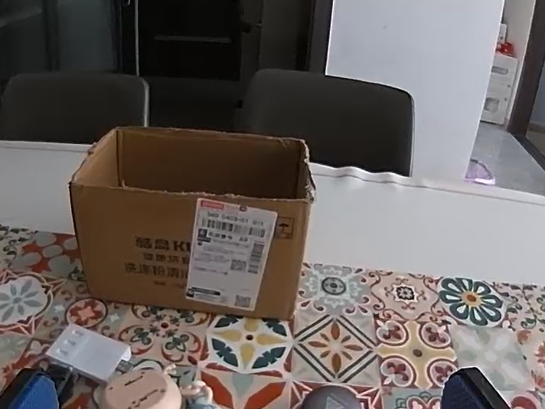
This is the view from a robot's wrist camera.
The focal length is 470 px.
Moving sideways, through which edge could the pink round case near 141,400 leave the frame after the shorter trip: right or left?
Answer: left
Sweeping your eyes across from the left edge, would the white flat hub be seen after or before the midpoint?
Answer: before
